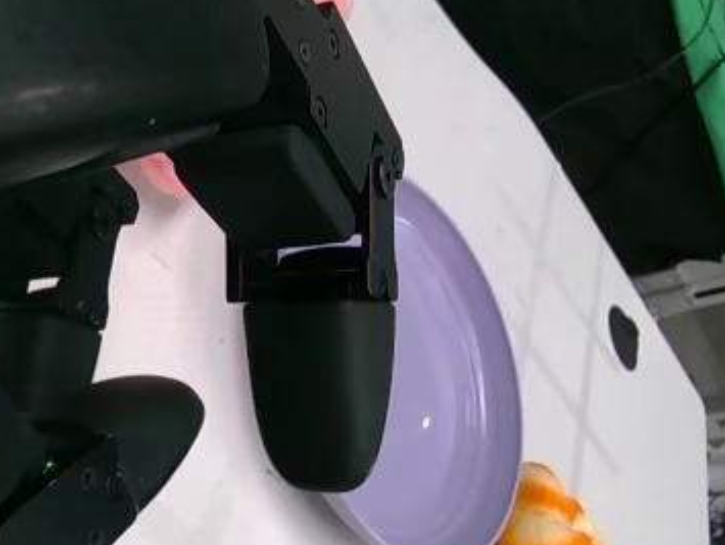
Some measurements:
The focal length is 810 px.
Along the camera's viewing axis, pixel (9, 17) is 2.5 inches out.
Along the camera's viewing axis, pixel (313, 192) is 4.6 inches out.
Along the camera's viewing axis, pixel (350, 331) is 4.7 inches out.
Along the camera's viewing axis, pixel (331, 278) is 4.7 inches out.
